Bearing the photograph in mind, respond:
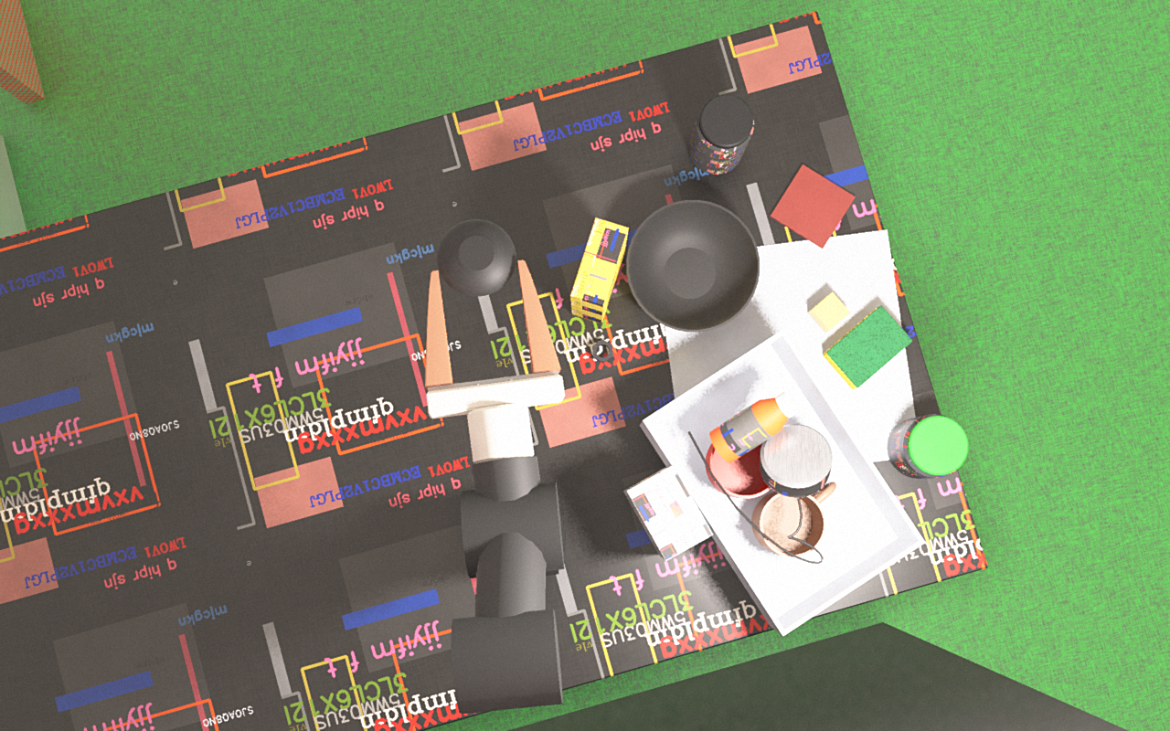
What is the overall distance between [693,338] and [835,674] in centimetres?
74.5

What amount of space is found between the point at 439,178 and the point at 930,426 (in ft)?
2.263

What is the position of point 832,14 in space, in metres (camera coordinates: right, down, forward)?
(0.484, -0.687, 2.797)

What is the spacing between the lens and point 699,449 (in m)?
1.738

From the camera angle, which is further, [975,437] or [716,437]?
[975,437]

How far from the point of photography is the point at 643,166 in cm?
184.4

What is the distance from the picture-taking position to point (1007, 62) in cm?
278.8

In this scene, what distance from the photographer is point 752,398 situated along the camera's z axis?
5.950 ft

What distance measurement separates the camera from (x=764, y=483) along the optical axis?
5.906 ft

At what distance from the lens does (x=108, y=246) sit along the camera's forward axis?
1835mm

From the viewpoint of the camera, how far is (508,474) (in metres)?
1.418

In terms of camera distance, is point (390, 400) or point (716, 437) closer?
point (716, 437)

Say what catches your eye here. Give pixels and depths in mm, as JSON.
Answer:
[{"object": "sponge", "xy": [866, 347], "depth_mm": 1784}]

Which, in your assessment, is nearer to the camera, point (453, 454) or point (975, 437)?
point (453, 454)

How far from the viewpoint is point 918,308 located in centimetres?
274.6

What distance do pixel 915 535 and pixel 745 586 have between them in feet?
0.731

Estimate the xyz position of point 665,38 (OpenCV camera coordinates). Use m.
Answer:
(0.158, -0.638, 2.793)

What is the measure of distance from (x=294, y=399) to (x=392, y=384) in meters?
0.126
